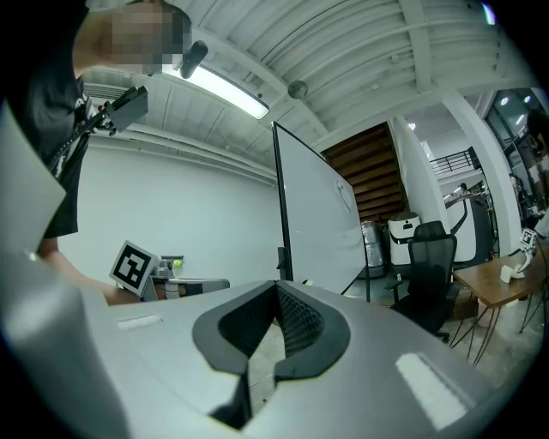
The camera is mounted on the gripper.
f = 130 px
Please tell me whether the whiteboard near [316, 227] or pixel [269, 213] is farther from the camera.

pixel [269, 213]

Please tell me whether pixel [337, 152] or pixel [177, 211] is farther from the camera.

pixel [337, 152]

Please tell me whether pixel [322, 211] or pixel [278, 136] is farther from the camera.

pixel [322, 211]

Please tell me whether pixel [233, 104] or pixel [254, 238] is farther from the camera.

pixel [254, 238]

Distance between the whiteboard near [316, 227] and pixel [254, 238] please
Roughly is fine. Don't use digits.

six feet

